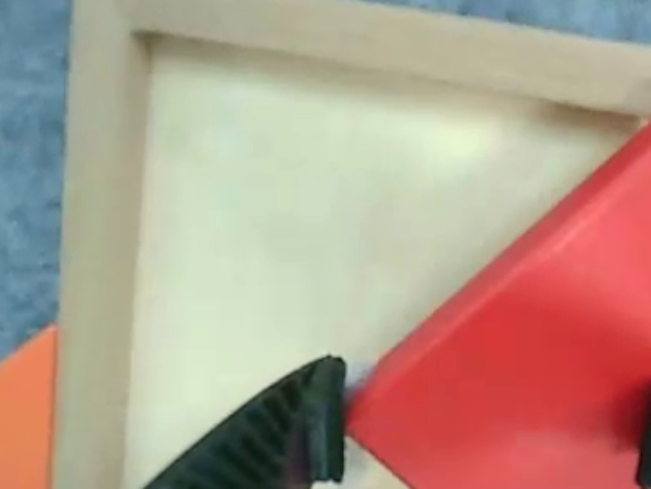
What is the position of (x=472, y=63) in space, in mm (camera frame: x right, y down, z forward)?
(22, -27, 115)

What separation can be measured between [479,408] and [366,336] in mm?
27

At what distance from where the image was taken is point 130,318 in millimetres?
141

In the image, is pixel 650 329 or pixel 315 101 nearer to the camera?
pixel 650 329

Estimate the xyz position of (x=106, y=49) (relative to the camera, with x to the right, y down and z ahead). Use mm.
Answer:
(-34, -30, 127)

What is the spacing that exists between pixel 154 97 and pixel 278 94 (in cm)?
2.1

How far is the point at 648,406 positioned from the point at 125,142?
9.1cm

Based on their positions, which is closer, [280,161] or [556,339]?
[556,339]

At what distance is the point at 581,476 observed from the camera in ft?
0.37

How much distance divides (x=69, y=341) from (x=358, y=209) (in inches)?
2.13

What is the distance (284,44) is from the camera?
0.395 feet

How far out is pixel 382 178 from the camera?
125mm

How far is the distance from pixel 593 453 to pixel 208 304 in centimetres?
6.8

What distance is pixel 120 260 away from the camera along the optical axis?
137mm

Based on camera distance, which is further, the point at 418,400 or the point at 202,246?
the point at 202,246

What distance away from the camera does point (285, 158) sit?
129mm

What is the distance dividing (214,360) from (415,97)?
0.190 feet

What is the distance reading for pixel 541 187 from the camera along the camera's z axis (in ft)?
0.39

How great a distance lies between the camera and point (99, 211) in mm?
133

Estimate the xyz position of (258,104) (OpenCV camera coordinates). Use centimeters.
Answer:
(-1.1, -2.3, 12.8)

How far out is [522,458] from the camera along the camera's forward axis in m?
0.11
